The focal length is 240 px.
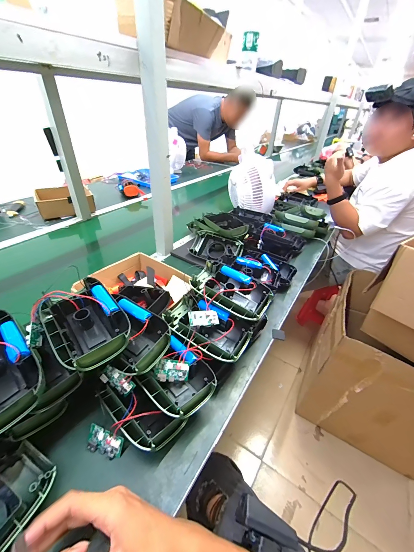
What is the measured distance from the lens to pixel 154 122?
553 mm

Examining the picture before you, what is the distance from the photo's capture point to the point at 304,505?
856 millimetres

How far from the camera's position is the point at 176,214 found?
1.752 m

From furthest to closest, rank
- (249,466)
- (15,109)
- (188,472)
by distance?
(15,109) > (249,466) > (188,472)

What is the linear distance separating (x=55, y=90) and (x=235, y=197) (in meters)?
0.669

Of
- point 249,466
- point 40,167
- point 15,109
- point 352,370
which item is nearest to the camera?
point 352,370

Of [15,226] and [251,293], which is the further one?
[15,226]

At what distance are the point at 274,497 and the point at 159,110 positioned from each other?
1286mm

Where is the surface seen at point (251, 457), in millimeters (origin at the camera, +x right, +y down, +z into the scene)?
(185, 749, 968)

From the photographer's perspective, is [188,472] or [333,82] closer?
[188,472]

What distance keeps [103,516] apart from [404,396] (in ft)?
2.949

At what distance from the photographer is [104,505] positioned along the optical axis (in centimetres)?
23.1

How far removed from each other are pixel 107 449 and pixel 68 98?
249.5cm

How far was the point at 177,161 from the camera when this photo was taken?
5.115ft

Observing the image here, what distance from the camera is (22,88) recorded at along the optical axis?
1821mm

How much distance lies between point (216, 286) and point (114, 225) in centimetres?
90.1

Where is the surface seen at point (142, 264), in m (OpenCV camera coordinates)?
(-0.177, -0.031, 0.651)

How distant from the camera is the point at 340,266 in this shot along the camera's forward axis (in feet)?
3.933

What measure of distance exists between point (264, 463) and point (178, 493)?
844mm

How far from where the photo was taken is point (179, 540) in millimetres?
240

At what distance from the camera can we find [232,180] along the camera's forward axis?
0.939 m

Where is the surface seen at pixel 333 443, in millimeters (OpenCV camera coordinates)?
(547, 725, 1021)
